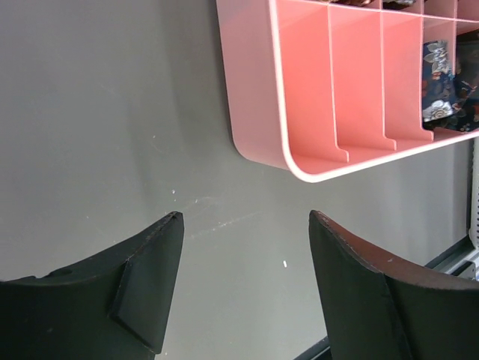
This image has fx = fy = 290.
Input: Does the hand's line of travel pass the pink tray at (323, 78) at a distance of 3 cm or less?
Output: No
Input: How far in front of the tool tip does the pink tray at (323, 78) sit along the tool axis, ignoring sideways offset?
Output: 12.0 cm
